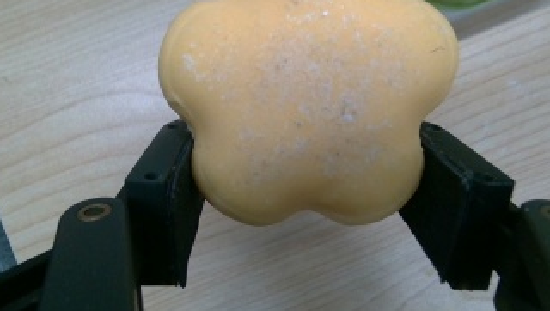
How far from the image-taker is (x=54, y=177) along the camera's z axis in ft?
0.504

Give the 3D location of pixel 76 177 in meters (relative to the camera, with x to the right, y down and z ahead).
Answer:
(-0.084, 0.009, 0.153)

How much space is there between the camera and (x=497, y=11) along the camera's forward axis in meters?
0.145

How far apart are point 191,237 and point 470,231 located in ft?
0.194

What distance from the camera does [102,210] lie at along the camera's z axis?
0.070m

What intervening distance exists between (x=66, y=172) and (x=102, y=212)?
0.100 meters

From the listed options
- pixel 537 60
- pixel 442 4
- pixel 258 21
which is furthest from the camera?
pixel 537 60

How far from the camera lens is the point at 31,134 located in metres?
0.152

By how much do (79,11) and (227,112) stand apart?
0.114 meters

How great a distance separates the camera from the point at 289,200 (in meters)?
0.080

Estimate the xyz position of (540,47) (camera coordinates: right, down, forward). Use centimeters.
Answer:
(10.3, -4.2, 14.5)

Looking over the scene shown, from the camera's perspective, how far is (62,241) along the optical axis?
6.1 centimetres

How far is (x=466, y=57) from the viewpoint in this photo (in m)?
0.146

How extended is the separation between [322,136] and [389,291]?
103mm

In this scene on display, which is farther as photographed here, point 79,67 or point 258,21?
point 79,67

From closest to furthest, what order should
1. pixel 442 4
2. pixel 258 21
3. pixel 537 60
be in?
pixel 258 21, pixel 442 4, pixel 537 60

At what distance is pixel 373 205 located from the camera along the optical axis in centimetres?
8.3

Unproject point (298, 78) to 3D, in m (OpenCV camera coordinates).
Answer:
(0.005, -0.016, 0.075)

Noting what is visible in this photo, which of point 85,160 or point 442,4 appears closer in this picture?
point 442,4

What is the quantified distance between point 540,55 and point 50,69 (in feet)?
0.646

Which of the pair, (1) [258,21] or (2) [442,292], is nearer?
(1) [258,21]

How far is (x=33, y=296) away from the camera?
2.53 inches
